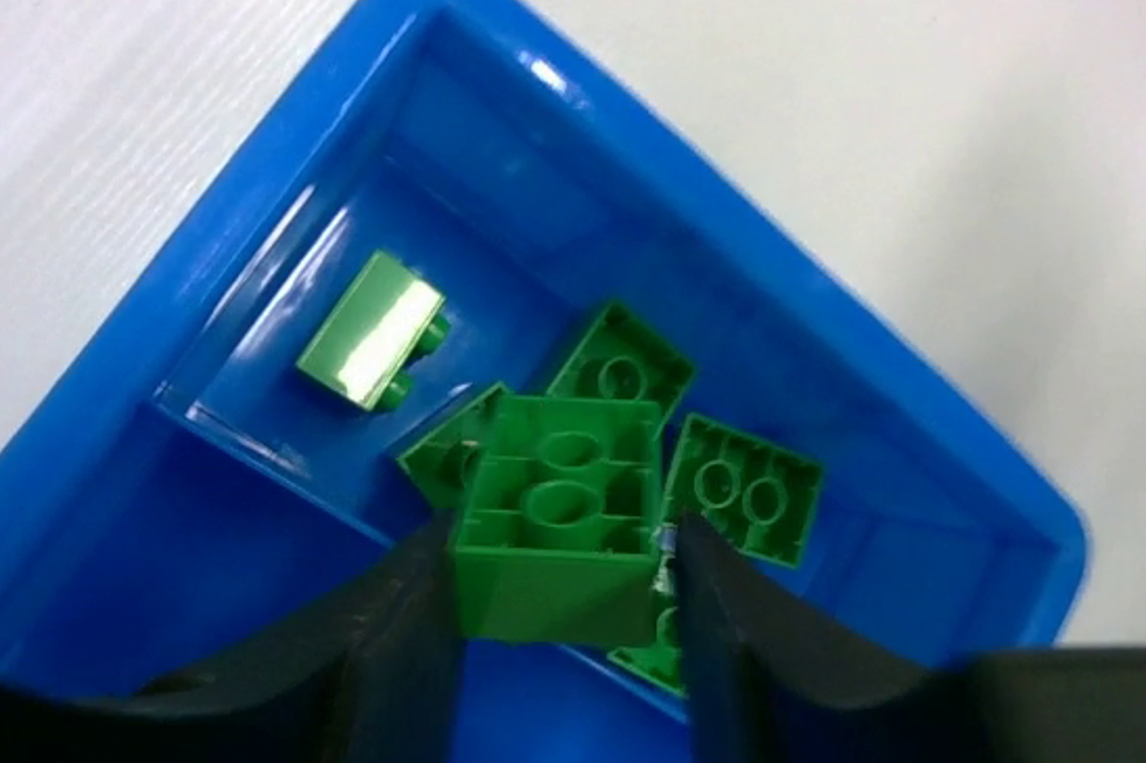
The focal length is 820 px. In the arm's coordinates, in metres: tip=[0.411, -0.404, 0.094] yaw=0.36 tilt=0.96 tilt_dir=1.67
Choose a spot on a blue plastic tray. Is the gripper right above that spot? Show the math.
Blue plastic tray: at (187, 492)
Spot straight below the gripper: (569, 526)
Gap right in the picture ≈ -0.071 m
Gap up in the picture ≈ 0.004 m
Picture right, in the arm's axes = (cos(yaw), sin(yaw)) = (cos(0.36), sin(0.36)) = (0.936, 0.352)
Picture up, in the arm's axes = (-sin(yaw), cos(yaw)) = (-0.352, 0.936)
Move = gap right × picture right + gap up × picture up = -0.071 × (0.936, 0.352) + 0.004 × (-0.352, 0.936) = (-0.068, -0.021) m
Target = tip + move = (0.411, -0.404) + (-0.068, -0.021) = (0.343, -0.425) m
Length of the move = √((-0.068)² + (-0.021)²) = 0.071 m
Lined up (within 0.02 m)? 0.071 ≥ 0.02, so no
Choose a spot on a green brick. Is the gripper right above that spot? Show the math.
Green brick: at (553, 544)
Spot straight below the gripper: (569, 526)
Gap right in the picture ≈ -0.008 m
Gap up in the picture ≈ -0.001 m
Picture right, in the arm's axes = (cos(yaw), sin(yaw)) = (cos(0.36), sin(0.36)) = (0.936, 0.352)
Picture up, in the arm's axes = (-sin(yaw), cos(yaw)) = (-0.352, 0.936)
Move = gap right × picture right + gap up × picture up = -0.008 × (0.936, 0.352) + (-0.001) × (-0.352, 0.936) = (-0.007, -0.004) m
Target = tip + move = (0.411, -0.404) + (-0.007, -0.004) = (0.404, -0.408) m
Length of the move = √((-0.007)² + (-0.004)²) = 0.008 m
Lined up (within 0.02 m)? 0.008 < 0.02, so yes
